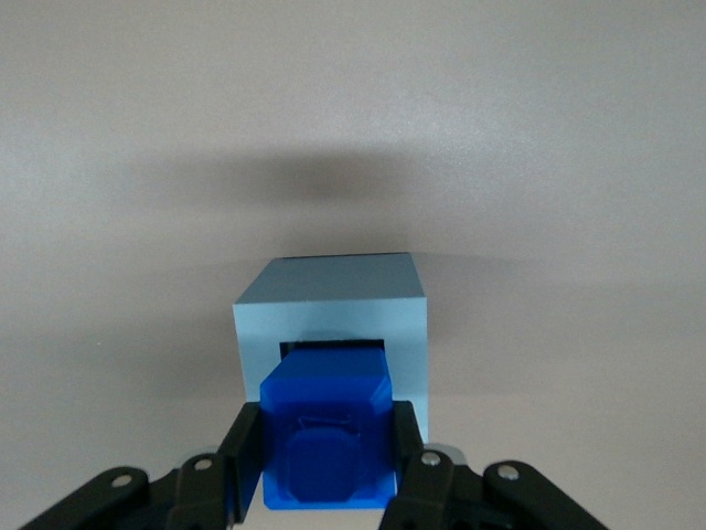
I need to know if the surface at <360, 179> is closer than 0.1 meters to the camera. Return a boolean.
False
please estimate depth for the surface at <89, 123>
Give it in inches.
Its depth is about 10.6 inches.
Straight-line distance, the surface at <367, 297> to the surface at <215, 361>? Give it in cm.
Roughly 15.4 centimeters.
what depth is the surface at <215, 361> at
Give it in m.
About 0.302 meters from the camera.
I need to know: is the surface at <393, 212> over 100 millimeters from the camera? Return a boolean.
True
